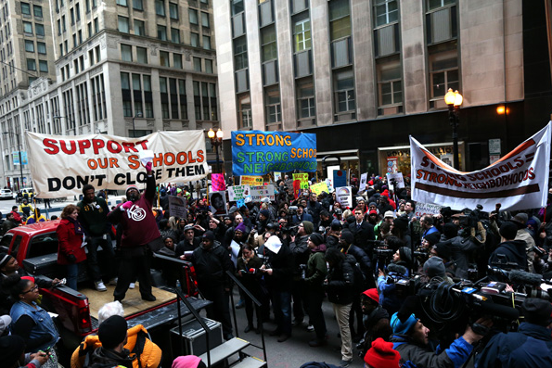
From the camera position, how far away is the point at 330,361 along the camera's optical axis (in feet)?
17.4

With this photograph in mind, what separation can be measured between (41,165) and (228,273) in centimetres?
493

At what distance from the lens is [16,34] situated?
222 feet

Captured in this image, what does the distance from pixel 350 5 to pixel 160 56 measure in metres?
35.4

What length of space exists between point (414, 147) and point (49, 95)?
68388 millimetres

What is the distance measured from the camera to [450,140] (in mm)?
20272

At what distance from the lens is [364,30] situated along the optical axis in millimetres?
22725

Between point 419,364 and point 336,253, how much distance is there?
254 centimetres

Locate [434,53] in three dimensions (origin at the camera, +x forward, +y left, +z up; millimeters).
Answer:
(20514, -8904, 7340)

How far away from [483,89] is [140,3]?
151ft

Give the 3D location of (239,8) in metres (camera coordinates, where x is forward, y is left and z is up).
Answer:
(29.74, 2.94, 14.25)

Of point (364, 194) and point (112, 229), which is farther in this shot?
point (364, 194)

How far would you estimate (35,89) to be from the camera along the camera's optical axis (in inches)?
2562

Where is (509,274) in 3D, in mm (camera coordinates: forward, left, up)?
(3299, -2112, -822)

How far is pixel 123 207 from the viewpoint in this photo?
212 inches

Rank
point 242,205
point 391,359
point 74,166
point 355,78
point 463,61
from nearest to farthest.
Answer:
1. point 391,359
2. point 74,166
3. point 242,205
4. point 463,61
5. point 355,78

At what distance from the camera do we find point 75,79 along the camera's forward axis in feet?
173

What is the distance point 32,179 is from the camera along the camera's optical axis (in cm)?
747

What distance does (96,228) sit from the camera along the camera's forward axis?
19.8ft

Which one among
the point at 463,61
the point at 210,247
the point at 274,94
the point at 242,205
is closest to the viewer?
the point at 210,247

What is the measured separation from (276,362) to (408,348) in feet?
9.67

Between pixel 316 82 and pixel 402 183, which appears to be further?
pixel 316 82

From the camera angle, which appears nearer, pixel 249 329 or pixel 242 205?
pixel 249 329
